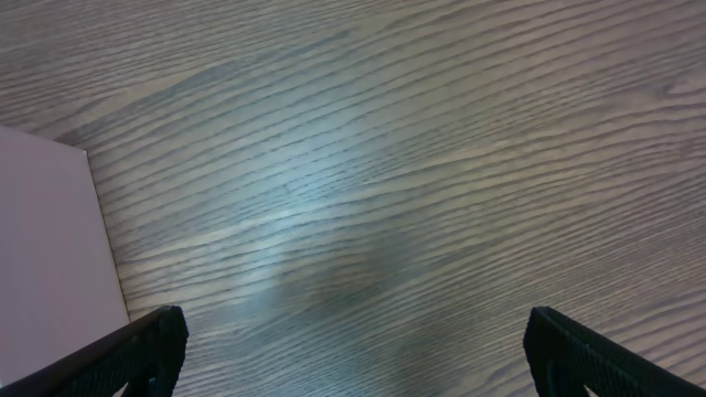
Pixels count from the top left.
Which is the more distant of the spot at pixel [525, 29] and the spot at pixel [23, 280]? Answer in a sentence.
Between the spot at pixel [23, 280] and the spot at pixel [525, 29], the one that lies farther from the camera is the spot at pixel [525, 29].

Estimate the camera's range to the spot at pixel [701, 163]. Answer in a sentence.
Measured from the camera, the spot at pixel [701, 163] is 295 mm away.

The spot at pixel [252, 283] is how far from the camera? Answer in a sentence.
The camera is separated from the spot at pixel [252, 283] by 260 mm.

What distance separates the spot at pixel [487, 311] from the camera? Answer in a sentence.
From the lens, the spot at pixel [487, 311] is about 272 mm away.

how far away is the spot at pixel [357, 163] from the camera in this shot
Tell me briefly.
The depth of the spot at pixel [357, 163] is 273 mm.

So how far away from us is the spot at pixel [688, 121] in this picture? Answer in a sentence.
The spot at pixel [688, 121] is at a depth of 297 mm.

